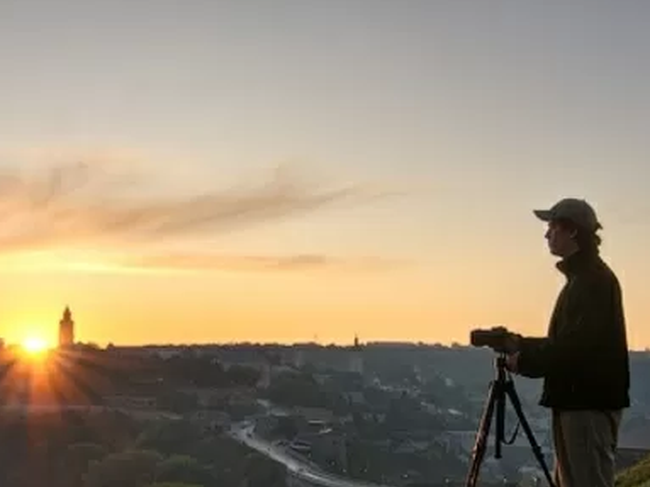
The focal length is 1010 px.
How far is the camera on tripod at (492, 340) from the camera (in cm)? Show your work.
Opposite edges: (469, 333), (519, 343)
True size ≈ 30.9 cm
Size in the image = sqrt((519 - 469)^2 + (343 - 333)^2) = 51 px
Depth = focal length * true size / size in the image = 1010 * 30.9 / 51 = 611.9 cm
